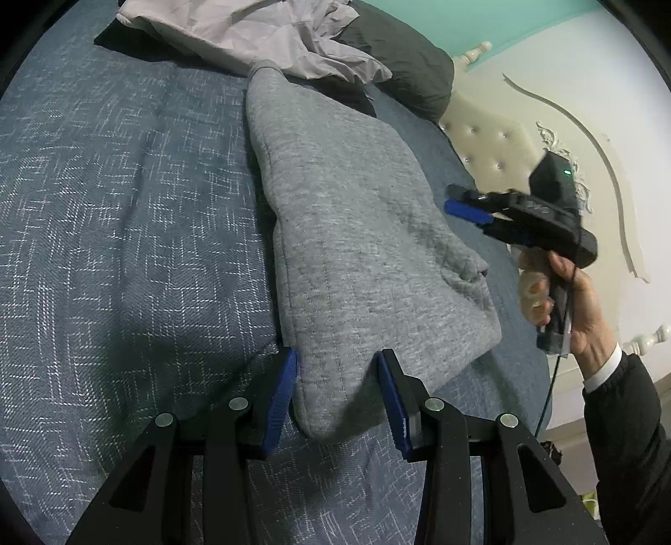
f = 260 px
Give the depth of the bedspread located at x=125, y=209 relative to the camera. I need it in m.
roughly 0.095 meters
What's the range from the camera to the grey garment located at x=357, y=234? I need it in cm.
roughly 14.2 centimeters
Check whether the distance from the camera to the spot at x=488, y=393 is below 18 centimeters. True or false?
false
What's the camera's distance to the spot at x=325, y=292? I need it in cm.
roughly 12.3 centimeters
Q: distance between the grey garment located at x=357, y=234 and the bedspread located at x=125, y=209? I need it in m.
roughly 0.129 meters
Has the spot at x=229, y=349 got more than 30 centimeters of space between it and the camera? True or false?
false
